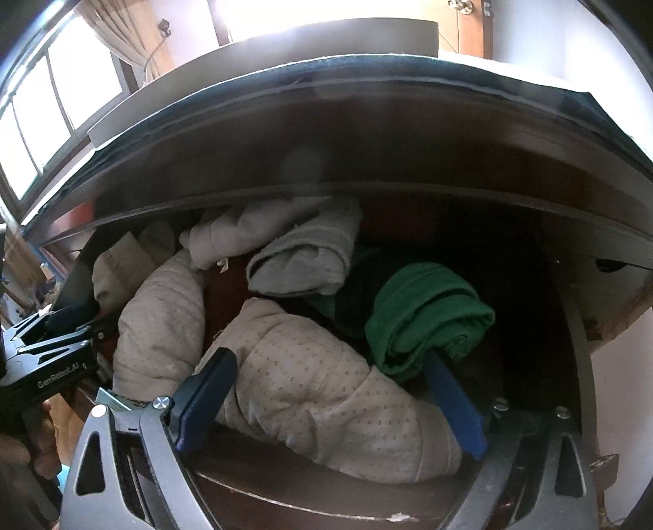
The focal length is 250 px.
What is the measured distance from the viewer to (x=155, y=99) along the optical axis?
0.405 feet

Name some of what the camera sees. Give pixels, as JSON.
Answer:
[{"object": "dark brown wooden drawer", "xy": [310, 505]}, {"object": "rolled green knit cloth", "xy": [424, 318]}]

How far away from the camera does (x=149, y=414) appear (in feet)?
0.177

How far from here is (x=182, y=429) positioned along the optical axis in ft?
0.179
